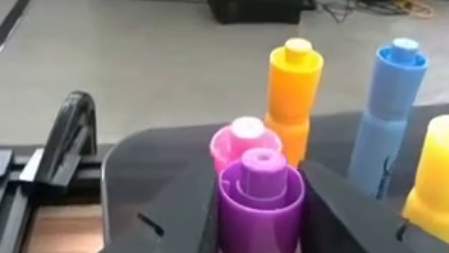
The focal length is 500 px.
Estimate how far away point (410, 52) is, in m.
0.18
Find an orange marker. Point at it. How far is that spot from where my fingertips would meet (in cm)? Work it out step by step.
Where the fingertips would meet: pixel (264, 181), depth ≈ 11.0 cm
Orange marker: pixel (294, 58), depth ≈ 16.9 cm
Forward = object depth − fingertip depth = 16.9 − 11.0 = 5.9 cm
Right of the fingertips ≈ 1.6 cm
Down from the fingertips ≈ -3.1 cm
Total distance = √(forward² + right² + down²) = √(5.9² + 1.6² + (-3.1)²) = 6.9 cm
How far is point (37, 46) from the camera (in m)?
2.26
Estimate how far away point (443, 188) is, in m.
0.14
